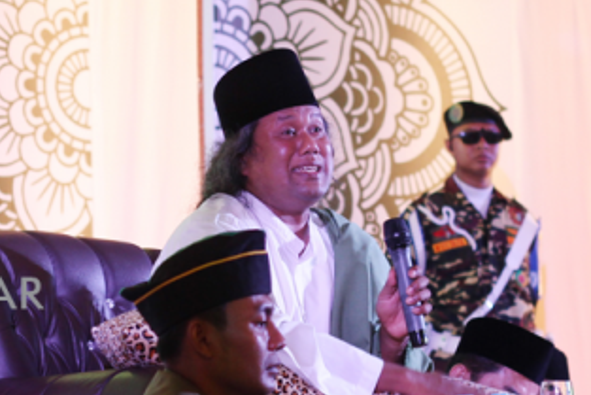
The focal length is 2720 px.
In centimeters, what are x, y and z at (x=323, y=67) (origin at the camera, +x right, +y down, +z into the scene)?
(12, -55, 1153)

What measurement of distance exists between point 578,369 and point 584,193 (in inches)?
30.5

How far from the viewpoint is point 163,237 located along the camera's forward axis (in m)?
10.3

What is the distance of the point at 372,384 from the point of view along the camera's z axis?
599cm

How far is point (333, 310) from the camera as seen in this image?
696 cm

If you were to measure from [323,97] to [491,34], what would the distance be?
878 mm

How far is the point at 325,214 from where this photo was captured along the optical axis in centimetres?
717

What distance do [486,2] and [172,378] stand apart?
750cm

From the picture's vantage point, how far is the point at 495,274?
36.4ft

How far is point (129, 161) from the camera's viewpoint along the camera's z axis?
1030 cm

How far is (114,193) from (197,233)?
3.90 meters

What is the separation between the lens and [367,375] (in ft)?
19.8

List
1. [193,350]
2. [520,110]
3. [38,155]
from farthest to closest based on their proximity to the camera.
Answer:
[520,110] > [38,155] > [193,350]

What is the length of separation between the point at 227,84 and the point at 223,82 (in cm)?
2

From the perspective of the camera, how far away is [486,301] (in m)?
10.9

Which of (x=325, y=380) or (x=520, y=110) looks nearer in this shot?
(x=325, y=380)

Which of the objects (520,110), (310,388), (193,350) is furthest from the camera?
(520,110)

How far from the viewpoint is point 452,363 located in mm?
7539

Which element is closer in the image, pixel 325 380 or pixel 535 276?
pixel 325 380

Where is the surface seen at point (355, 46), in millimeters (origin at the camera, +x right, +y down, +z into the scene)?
(256, -641, 11602)

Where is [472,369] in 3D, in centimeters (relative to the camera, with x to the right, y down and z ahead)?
(47, 46, 727)

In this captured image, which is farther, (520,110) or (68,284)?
(520,110)

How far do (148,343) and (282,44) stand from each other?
17.5ft
